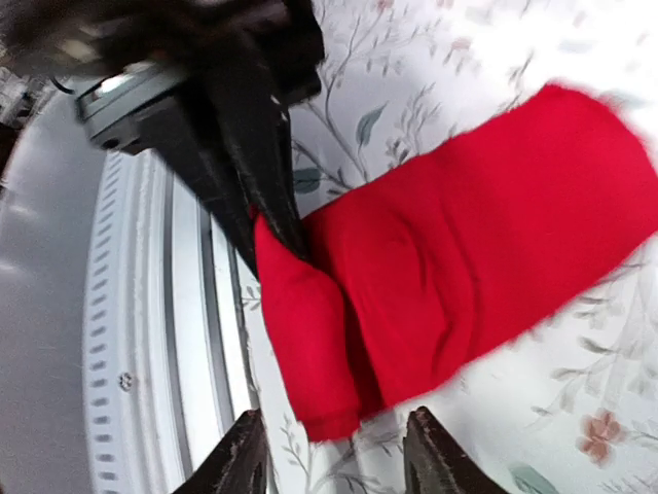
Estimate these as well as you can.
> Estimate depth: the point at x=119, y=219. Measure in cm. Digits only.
21.9
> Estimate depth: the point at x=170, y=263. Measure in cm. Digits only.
18.3
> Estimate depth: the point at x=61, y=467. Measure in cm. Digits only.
15.4
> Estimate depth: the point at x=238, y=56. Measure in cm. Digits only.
10.0
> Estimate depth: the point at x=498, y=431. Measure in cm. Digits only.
9.8
